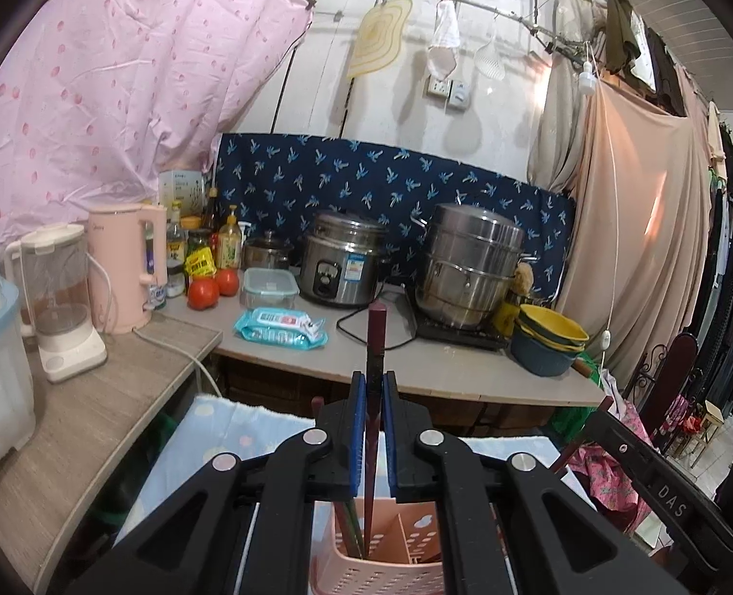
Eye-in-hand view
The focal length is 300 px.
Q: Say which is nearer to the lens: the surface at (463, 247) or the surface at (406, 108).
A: the surface at (463, 247)
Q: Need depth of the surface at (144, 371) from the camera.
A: 0.377 m
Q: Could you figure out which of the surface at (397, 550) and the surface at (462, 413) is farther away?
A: the surface at (462, 413)
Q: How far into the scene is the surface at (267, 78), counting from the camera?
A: 0.928 m
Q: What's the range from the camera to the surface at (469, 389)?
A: 0.598 m
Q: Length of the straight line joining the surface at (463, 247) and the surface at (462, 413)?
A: 0.451 m
